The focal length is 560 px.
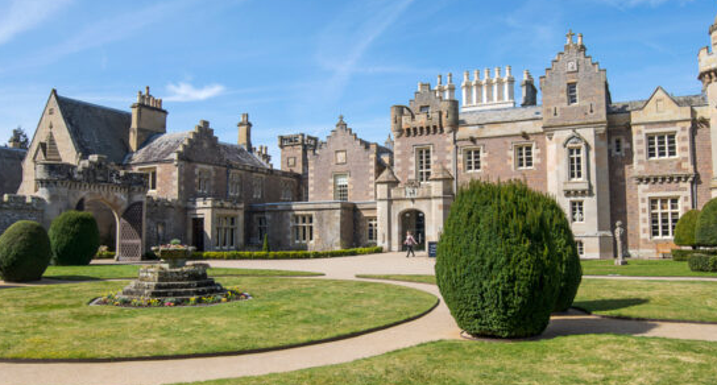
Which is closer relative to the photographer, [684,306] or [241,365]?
[241,365]

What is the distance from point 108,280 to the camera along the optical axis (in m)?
21.2

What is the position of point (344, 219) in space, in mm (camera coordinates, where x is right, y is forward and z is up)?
(-924, 39160, -1893)

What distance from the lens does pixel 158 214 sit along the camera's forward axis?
37113 mm

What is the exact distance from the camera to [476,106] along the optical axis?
50.2 metres

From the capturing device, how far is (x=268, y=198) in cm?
4804

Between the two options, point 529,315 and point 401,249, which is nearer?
point 529,315

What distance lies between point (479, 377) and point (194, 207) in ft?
113

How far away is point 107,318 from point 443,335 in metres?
7.17

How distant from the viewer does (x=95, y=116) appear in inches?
1672

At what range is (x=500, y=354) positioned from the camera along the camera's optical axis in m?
8.50

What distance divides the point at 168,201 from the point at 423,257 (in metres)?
17.6

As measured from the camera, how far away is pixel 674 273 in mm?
20143

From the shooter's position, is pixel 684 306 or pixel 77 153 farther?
pixel 77 153

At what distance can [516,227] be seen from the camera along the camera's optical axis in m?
9.51

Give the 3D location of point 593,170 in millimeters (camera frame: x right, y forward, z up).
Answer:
(14027, 32825, 1289)

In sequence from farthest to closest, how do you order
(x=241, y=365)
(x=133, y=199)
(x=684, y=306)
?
(x=133, y=199) > (x=684, y=306) > (x=241, y=365)

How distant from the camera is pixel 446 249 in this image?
1011 centimetres

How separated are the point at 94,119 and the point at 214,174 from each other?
9504 millimetres

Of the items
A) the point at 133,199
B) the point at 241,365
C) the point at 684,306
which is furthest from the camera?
the point at 133,199

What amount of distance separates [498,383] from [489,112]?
3441 cm

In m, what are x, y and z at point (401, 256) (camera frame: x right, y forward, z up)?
(2.54, 32.83, -3.76)

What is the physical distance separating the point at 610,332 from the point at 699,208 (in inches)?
996
